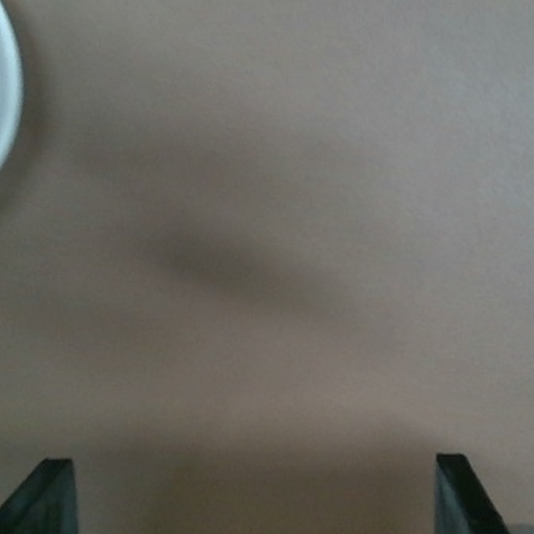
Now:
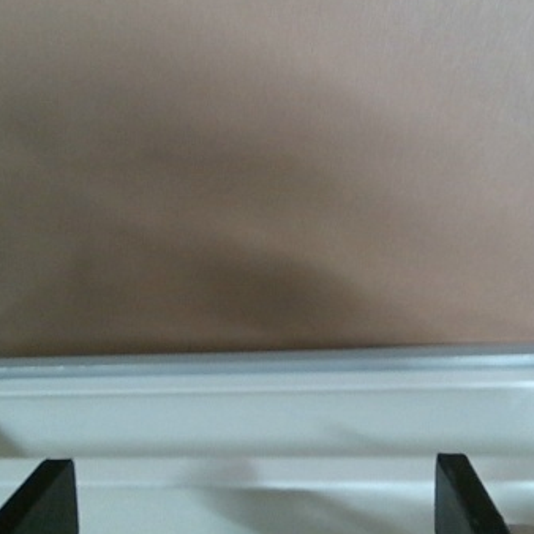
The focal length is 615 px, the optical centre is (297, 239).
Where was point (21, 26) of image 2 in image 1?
[175, 462]
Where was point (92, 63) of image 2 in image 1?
[222, 487]
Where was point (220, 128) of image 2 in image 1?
[308, 531]
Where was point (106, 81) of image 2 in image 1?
[231, 498]
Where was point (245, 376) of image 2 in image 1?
out of view
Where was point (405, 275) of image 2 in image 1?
out of view
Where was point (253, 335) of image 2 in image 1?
out of view
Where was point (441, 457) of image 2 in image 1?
on the gripper
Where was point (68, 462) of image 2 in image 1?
on the gripper
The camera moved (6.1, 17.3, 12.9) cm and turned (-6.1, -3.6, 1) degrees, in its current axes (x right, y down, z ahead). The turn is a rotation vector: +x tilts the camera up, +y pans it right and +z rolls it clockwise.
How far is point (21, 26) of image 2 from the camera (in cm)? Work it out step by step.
Same point in image 1: (175, 462)
Lens distortion: small
Corrected for the turn = (175, 462) rotated by (6.1, 3.6, -1) degrees = (221, 390)
Shift in y = 390 − 26 = 364 px
Pixels from centre = 390 − 239 = 151 px
Depth = (focal length × move down − pixels from centre × move ahead) / shift = (615 × 17.3 − 151 × 12.9) / 364 = (10639.5 − 1947.9) / 364 = 8691.6 / 364 = 23.9 cm
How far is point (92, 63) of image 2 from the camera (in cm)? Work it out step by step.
Same point in image 1: (222, 487)
Lens distortion: small
Corrected for the turn = (222, 487) rotated by (6.1, 3.6, -1) degrees = (267, 414)
Shift in y = 414 − 63 = 351 px
Pixels from centre = 414 − 239 = 175 px
Depth = (focal length × move down − pixels from centre × move ahead) / shift = (615 × 17.3 − 175 × 12.9) / 351 = (10639.5 − 2257.5) / 351 = 8382 / 351 = 23.9 cm
